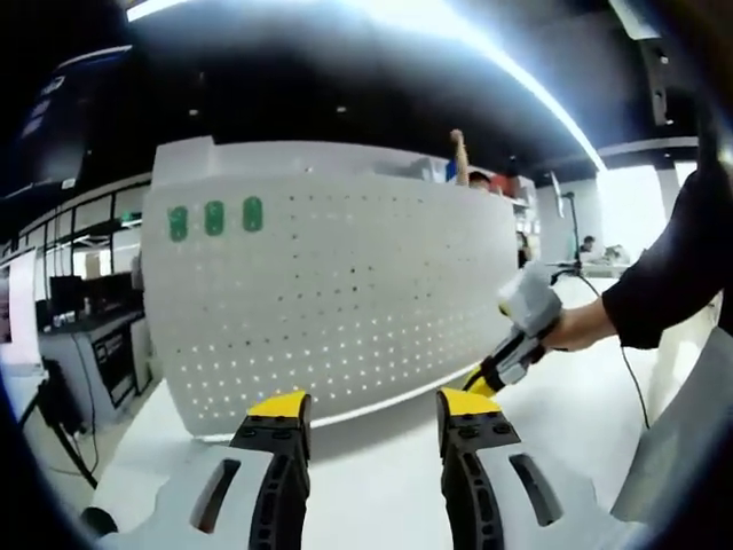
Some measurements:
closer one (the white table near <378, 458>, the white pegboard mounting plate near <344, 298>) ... the white table
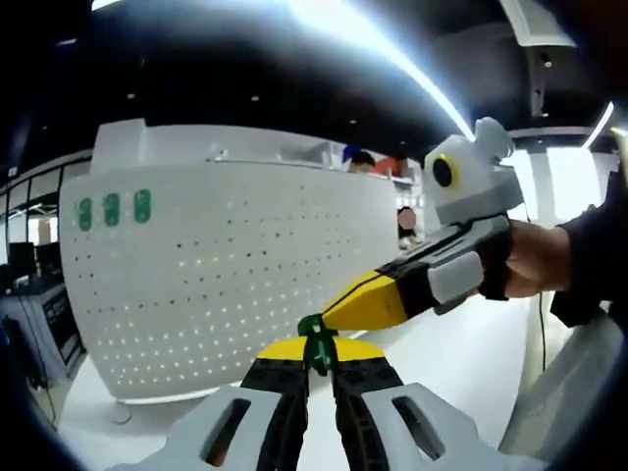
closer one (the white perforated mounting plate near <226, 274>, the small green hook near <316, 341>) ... the small green hook
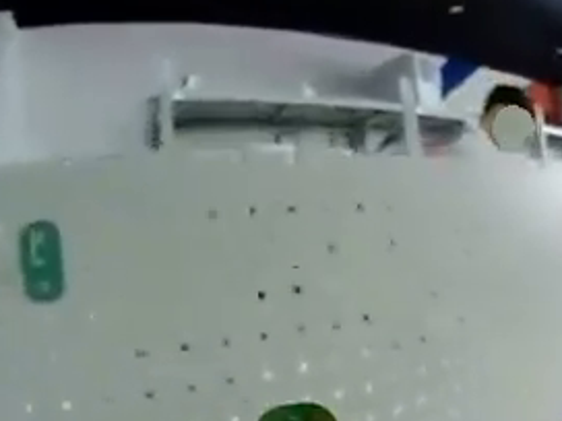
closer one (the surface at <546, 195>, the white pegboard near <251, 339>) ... the white pegboard near <251, 339>
